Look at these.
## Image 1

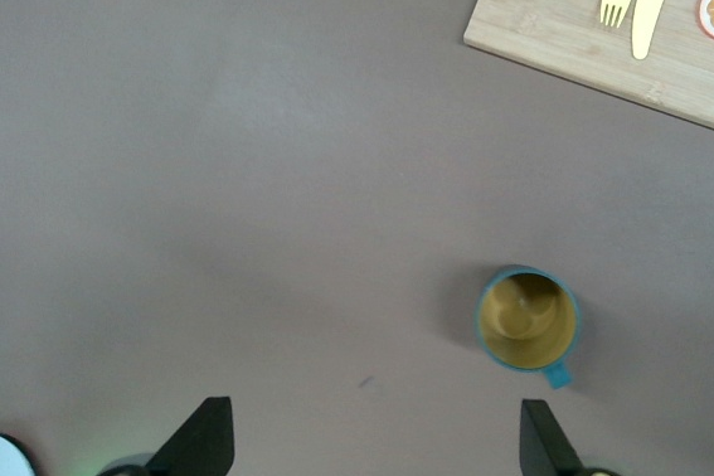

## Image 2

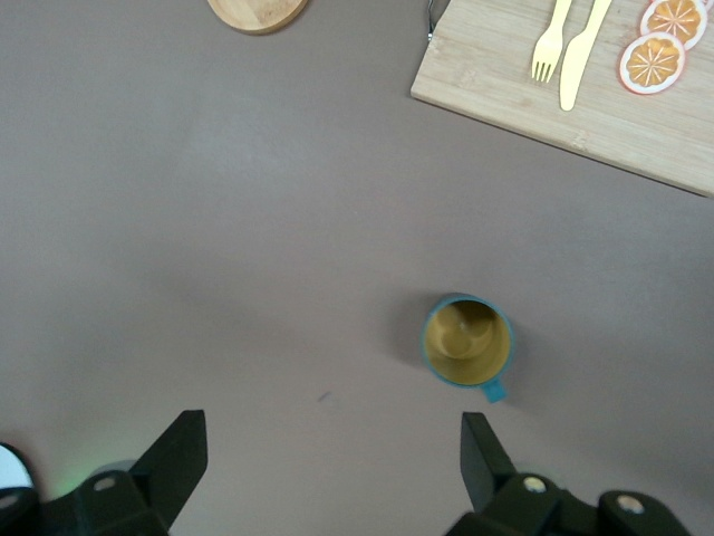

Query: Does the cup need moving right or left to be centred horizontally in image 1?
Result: left
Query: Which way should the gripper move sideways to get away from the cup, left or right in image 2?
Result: left
